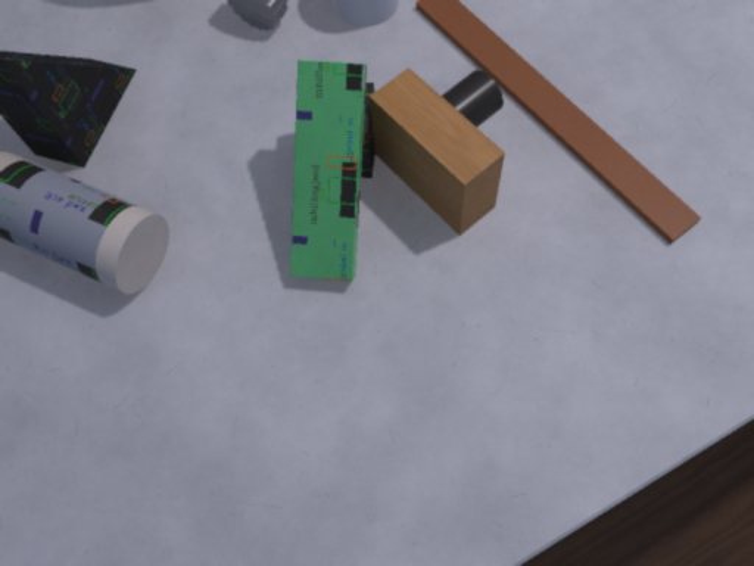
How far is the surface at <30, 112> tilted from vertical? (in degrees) Around 0 deg
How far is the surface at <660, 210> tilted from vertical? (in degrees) Around 90 deg
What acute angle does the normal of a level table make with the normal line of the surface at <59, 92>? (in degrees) Around 90 deg
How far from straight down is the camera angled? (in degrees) Around 23 deg
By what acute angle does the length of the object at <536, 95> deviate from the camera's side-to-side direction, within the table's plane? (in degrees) Around 52 deg
